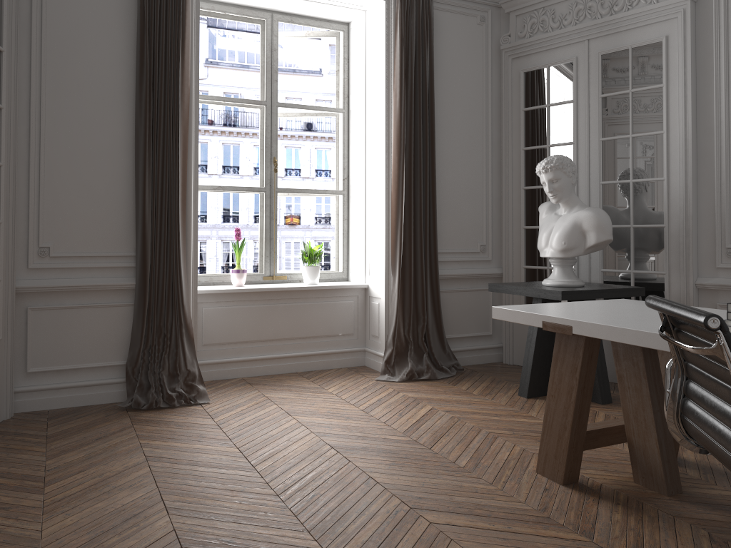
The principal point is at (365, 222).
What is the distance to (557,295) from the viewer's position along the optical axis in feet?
13.2

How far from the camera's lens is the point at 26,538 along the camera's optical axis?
2272 millimetres

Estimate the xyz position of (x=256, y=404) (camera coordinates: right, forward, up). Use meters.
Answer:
(-0.70, 4.08, -1.18)

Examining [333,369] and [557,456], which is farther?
[333,369]

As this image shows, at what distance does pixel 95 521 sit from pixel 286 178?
6200 millimetres

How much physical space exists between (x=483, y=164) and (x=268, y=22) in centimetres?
221

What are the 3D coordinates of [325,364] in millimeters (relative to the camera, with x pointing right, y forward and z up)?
(-325, 5176, -1167)

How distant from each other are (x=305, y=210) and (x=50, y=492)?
19.4 feet

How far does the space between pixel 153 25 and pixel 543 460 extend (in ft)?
11.7

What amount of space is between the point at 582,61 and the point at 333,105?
165 inches

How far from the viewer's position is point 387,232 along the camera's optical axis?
5.06 meters

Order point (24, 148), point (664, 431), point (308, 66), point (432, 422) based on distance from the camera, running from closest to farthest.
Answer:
point (664, 431)
point (432, 422)
point (24, 148)
point (308, 66)

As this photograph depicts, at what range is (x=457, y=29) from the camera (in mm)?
5412

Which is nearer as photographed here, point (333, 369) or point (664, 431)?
point (664, 431)

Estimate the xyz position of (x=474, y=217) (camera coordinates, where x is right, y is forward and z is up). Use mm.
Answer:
(940, 5450, 42)

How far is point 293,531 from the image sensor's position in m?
2.33

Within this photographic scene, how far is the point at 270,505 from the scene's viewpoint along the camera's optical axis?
2.55m

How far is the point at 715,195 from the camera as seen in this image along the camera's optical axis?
4256mm

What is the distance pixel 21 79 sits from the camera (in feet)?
13.0

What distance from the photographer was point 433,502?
2.59 metres

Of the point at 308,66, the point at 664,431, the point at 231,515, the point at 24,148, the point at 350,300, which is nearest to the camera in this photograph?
the point at 231,515

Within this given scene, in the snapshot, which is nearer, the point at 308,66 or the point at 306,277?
the point at 306,277

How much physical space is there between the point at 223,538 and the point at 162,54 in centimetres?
312
